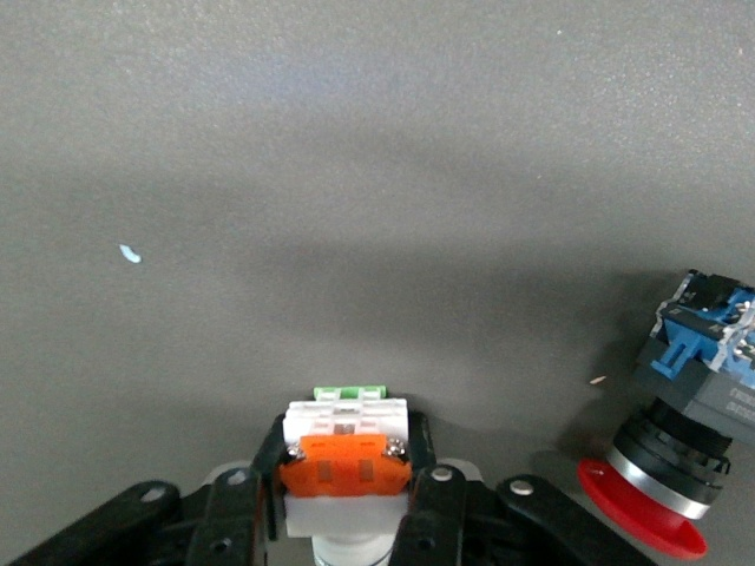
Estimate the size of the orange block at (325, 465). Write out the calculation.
Physical size ≈ 3.6 cm
Opposite edges: (280, 467), (408, 464)
Apparent size = √((408 − 280)² + (467 − 464)²) = 128 px
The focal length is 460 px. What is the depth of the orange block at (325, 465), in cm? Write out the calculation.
Depth = focal length × physical size ÷ apparent size = 460 × 3.6 ÷ 128 = 12.9 cm
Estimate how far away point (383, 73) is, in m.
0.12
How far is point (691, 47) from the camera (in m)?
0.12
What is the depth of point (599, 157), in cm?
13.1
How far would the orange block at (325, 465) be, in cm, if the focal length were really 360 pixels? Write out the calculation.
Depth = focal length × physical size ÷ apparent size = 360 × 3.6 ÷ 128 = 10.1 cm
